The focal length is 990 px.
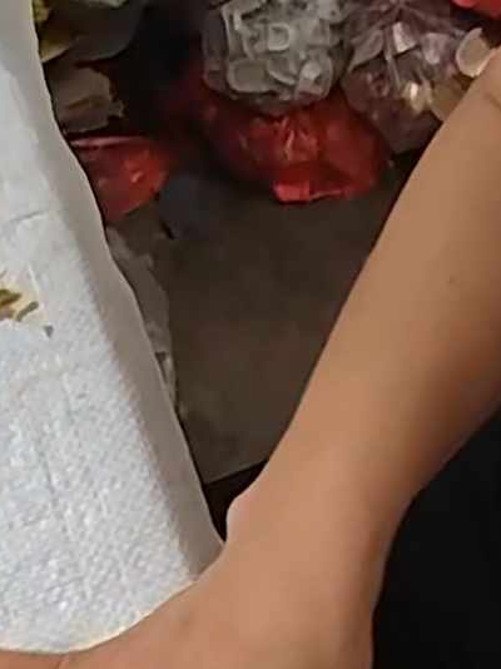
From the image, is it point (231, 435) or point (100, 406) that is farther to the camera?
point (231, 435)

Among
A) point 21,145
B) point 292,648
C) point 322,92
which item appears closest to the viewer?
point 292,648

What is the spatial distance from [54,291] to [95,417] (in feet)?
0.202

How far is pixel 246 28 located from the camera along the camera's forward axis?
49.51 inches

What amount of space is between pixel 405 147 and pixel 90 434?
3.373ft

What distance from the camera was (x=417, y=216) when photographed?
0.334m

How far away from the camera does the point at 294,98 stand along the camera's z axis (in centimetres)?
129.6

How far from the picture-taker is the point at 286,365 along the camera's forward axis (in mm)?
1214

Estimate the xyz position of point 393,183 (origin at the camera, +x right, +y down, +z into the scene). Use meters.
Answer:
(0.197, -0.205, 1.358)

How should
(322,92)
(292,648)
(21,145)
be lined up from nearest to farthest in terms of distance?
(292,648)
(21,145)
(322,92)

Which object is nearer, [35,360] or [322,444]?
[322,444]

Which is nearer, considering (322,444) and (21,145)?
(322,444)

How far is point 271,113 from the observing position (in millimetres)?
1309

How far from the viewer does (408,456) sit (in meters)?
0.294

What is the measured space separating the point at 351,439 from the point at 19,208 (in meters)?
0.195

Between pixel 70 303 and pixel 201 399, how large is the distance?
32.14 inches

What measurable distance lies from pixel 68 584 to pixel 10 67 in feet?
0.849

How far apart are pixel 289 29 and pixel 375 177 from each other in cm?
22.7

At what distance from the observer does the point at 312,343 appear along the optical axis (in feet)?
4.044

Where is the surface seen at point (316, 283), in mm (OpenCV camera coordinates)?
(85, -65, 1279)

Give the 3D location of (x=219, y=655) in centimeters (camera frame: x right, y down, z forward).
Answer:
(-0.8, 8.3, 25.1)

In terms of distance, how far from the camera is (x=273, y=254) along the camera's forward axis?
1.317 meters

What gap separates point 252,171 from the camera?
1.352 m
